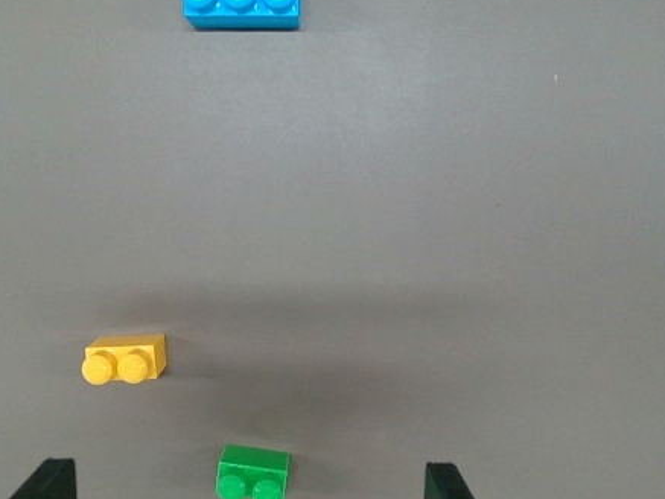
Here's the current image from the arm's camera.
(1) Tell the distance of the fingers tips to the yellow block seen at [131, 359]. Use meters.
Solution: Around 0.362 meters to the yellow block seen at [131, 359].
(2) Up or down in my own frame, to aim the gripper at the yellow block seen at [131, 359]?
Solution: In the gripper's own frame, the vertical direction toward the yellow block seen at [131, 359] is down.
